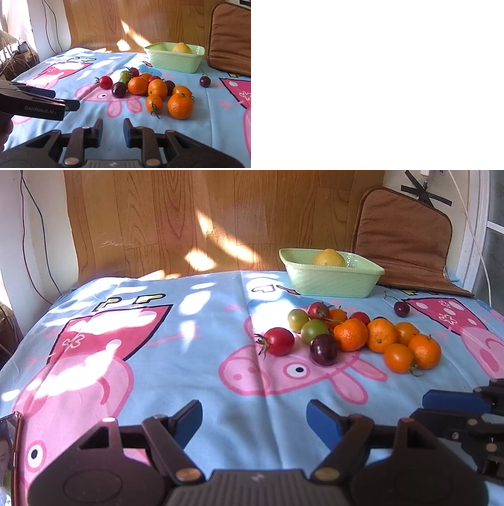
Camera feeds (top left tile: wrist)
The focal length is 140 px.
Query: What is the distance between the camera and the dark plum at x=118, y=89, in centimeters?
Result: 25.4 centimeters
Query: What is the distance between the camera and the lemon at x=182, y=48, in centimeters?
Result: 35.9 centimeters
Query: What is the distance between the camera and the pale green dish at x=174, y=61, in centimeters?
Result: 31.9 centimeters
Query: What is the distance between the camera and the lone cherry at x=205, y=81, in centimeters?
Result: 23.9 centimeters
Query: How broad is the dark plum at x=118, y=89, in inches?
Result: 1.1 inches
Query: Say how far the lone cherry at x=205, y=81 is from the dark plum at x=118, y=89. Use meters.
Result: 0.183 meters
